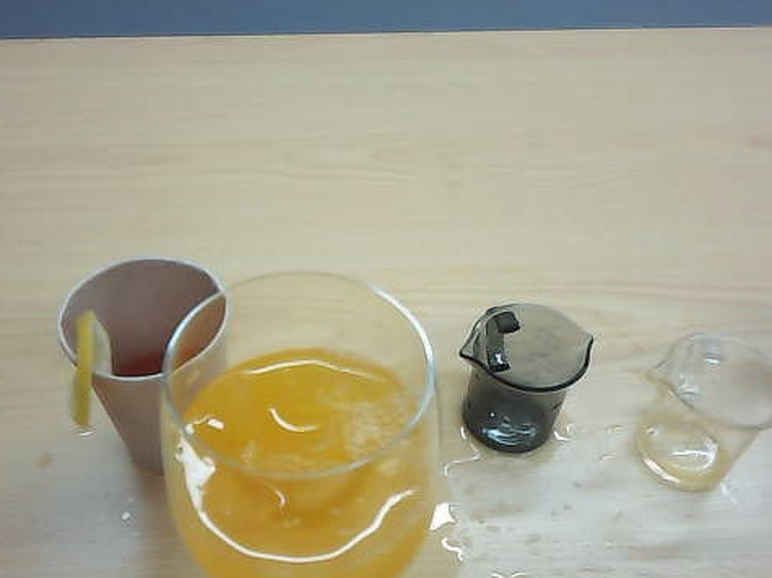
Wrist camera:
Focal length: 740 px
Prompt: depth from camera for the cup @ (724, 392)
Use inches.
Response: Around 16.9 in

Prompt: Edge to edge, how wide is the cup @ (724, 392) in inches?
Response: Around 2.6 in

